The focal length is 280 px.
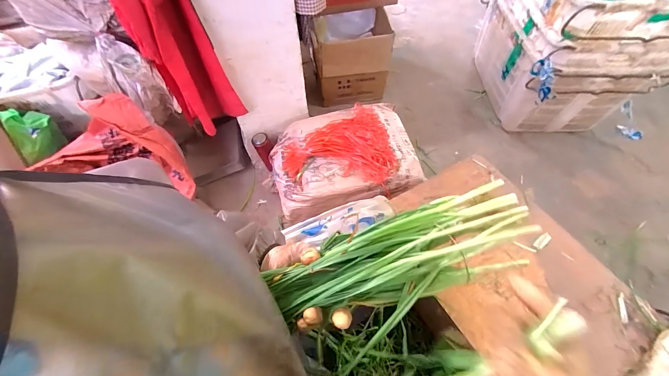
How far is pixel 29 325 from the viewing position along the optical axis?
0.138 m

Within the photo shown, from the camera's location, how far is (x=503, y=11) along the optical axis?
4.016 ft

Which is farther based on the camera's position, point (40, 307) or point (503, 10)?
point (503, 10)

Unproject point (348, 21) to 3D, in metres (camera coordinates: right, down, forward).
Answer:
(0.072, -0.865, 1.465)

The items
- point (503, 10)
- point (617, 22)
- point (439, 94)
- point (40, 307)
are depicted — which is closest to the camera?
point (40, 307)

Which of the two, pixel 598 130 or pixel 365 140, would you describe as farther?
pixel 598 130

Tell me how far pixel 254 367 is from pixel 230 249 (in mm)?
115

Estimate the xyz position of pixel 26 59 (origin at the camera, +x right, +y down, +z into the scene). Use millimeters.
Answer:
(-1119, -466, 1024)

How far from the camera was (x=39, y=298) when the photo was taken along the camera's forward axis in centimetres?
14.9

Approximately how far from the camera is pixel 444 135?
142.6 cm

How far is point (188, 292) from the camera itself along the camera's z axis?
230 mm

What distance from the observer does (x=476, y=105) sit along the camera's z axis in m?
1.420

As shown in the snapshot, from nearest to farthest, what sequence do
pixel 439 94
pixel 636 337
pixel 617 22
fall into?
1. pixel 636 337
2. pixel 617 22
3. pixel 439 94

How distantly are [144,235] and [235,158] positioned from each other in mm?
944

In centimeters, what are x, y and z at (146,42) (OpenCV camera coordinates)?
(-43.5, -33.7, 65.1)

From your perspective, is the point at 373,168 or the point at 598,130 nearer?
the point at 373,168

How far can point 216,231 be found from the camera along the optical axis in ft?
0.964

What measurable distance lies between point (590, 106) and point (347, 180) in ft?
3.469

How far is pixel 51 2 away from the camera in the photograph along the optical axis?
683mm

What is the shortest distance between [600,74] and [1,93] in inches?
79.37

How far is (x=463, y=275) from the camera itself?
0.953ft

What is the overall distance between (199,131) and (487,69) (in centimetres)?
137.9

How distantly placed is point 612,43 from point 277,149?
1.130m
